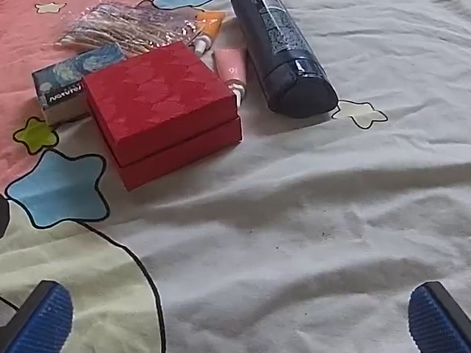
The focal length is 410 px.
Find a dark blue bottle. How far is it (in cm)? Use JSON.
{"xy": [295, 83], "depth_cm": 22.1}
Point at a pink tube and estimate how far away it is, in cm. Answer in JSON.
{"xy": [229, 59], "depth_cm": 26.7}
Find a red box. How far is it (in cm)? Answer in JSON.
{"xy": [163, 110], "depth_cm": 19.5}
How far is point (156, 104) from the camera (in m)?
0.198
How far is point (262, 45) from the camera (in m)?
0.252
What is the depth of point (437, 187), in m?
0.198
